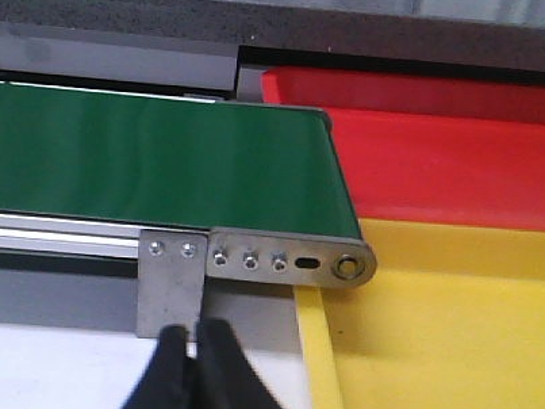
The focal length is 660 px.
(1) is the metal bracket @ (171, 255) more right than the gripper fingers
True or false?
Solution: false
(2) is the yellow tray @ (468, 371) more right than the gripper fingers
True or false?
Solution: true
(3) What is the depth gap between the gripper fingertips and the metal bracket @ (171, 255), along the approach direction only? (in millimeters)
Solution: 194 mm
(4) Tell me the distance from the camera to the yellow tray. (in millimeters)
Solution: 343 mm
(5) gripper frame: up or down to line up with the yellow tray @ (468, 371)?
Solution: down
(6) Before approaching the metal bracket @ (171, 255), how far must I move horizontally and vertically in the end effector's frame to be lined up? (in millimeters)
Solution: left 13 mm; down 71 mm
